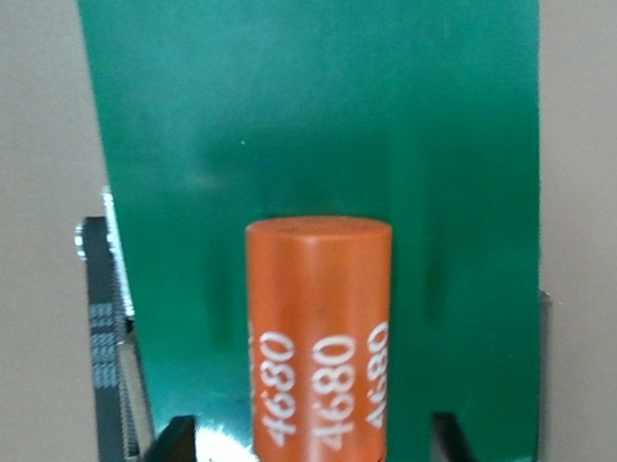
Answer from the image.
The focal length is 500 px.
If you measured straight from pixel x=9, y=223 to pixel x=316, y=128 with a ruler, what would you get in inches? 6.5 inches
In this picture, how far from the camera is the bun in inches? No bun in this image
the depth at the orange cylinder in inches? 5.6 inches
